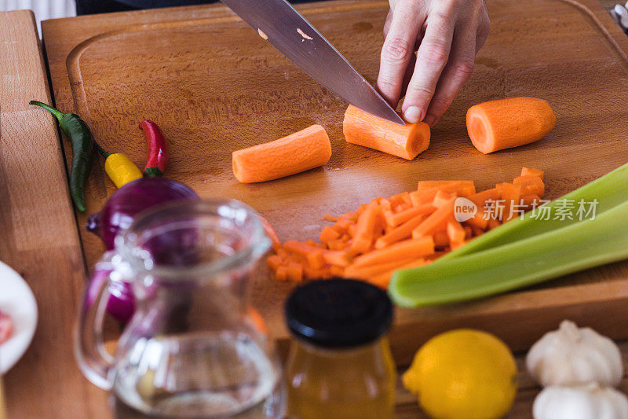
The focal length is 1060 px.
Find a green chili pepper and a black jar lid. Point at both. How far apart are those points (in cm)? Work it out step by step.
Green chili pepper: at (78, 150), depth ≈ 93.5 cm
Black jar lid: at (338, 313), depth ≈ 62.9 cm
Gap across the image ≈ 25.0 cm
Depth gap = 93.5 - 62.9 = 30.6 cm
Straight-line distance = sqrt(gap across the image^2 + depth gap^2) = sqrt(25.0^2 + 30.6^2) = 39.5 cm
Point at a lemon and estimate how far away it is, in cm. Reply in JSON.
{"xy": [463, 376], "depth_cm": 67.2}
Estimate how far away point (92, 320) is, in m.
0.63
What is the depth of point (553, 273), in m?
0.79
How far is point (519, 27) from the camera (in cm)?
121.6
